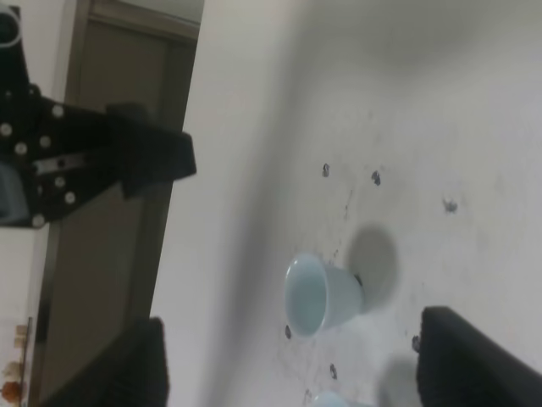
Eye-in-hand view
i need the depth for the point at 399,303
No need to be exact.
Depth: 32 centimetres.
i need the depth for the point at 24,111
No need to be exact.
Depth: 25 centimetres.
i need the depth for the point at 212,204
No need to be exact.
Depth: 64 centimetres.
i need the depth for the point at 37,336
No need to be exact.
Depth: 207 centimetres.
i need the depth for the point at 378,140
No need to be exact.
Depth: 35 centimetres.
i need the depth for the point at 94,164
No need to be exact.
Depth: 27 centimetres.
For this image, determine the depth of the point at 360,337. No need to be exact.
Roughly 35 centimetres from the viewpoint.
